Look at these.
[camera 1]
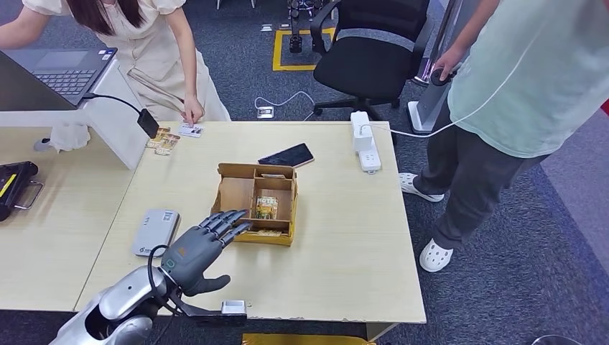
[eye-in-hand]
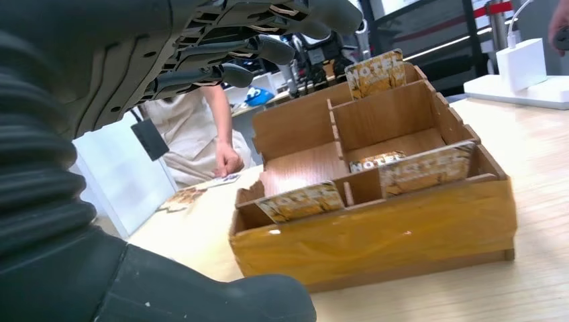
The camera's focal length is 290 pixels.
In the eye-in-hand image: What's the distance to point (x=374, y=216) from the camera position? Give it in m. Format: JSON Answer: {"result_m": 0.186}
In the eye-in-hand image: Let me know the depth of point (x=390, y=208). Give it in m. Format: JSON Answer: {"result_m": 0.183}
